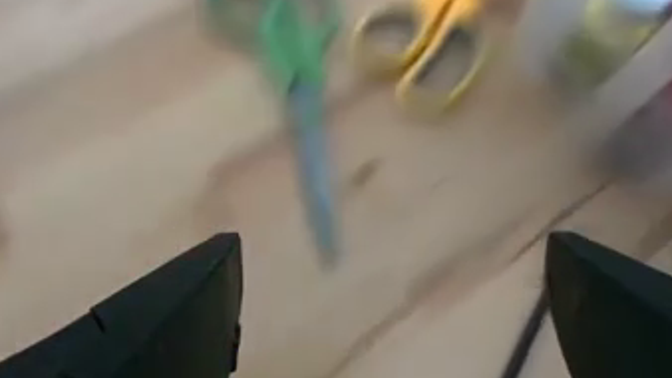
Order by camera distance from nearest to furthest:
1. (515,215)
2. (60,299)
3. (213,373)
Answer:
(213,373) → (60,299) → (515,215)

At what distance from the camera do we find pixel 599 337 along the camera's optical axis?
0.091 m

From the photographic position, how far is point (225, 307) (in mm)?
95

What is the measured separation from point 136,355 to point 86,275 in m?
0.275

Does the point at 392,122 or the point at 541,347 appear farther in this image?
the point at 392,122

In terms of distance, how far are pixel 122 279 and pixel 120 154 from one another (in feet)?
0.219

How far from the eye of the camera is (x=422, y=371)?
1.050 feet

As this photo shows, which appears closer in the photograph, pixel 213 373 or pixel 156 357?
pixel 156 357

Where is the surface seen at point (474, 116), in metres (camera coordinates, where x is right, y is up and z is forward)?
(0.080, 0.042, 0.370)

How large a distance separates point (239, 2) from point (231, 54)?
35 millimetres

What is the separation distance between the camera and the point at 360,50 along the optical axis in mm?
368

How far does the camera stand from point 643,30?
0.294 m

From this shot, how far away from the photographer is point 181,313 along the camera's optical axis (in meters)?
0.077

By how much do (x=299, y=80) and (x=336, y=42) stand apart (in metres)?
0.037

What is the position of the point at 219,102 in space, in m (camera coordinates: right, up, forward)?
(-0.065, 0.048, 0.357)

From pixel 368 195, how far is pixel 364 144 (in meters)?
0.030

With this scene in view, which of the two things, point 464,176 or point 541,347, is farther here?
point 464,176

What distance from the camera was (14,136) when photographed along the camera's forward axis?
339mm

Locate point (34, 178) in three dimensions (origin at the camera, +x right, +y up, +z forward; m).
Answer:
(-0.155, 0.006, 0.333)

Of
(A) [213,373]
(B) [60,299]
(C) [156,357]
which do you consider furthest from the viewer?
(B) [60,299]

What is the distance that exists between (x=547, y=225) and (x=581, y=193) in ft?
0.096

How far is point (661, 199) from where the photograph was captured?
36.4cm

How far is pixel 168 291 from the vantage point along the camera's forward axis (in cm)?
8.2
